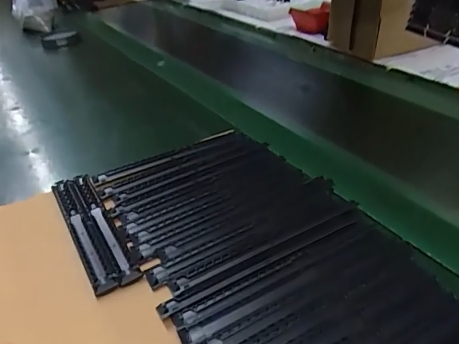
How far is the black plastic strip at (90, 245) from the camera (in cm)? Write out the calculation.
Edge pixels: (64, 180), (110, 291)
Real size ≈ 14.6 cm
Size in the image = sqrt((110 - 64)^2 + (291 - 180)^2) = 120 px
Focal length ≈ 430 px
Depth = focal length * real size / size in the image = 430 * 14.6 / 120 = 52.3 cm
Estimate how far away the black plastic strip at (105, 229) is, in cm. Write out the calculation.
Edge pixels: (79, 177), (132, 282)
Real size ≈ 14.5 cm
Size in the image = sqrt((132 - 79)^2 + (282 - 177)^2) = 118 px
Depth = focal length * real size / size in the image = 430 * 14.5 / 118 = 52.8 cm
